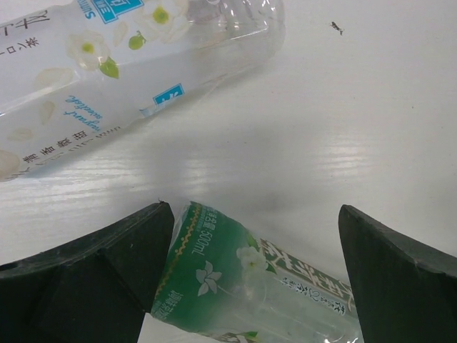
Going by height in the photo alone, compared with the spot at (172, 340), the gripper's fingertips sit higher.
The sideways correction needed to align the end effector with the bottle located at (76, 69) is 7.7 centimeters to the left.
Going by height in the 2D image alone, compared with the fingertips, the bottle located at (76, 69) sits higher.
